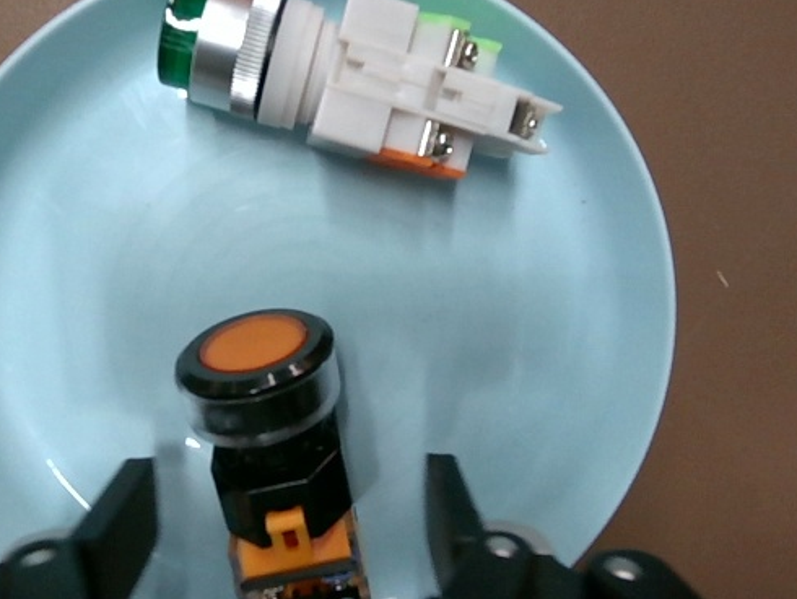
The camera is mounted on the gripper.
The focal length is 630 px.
I'm the arm. In my wrist camera, how far is the light blue plate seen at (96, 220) above or below where I'm pointing? No need to be exact. Use a full sentence. In the gripper's frame, the light blue plate sits relative to its pointing line, up or down, at 69 millimetres up.
To get my fingers lined up with the light blue plate, which way and how far do I move sideways? No need to be exact. Use a full sentence. Measured sideways from the fingers, the position of the light blue plate is 48 millimetres left.
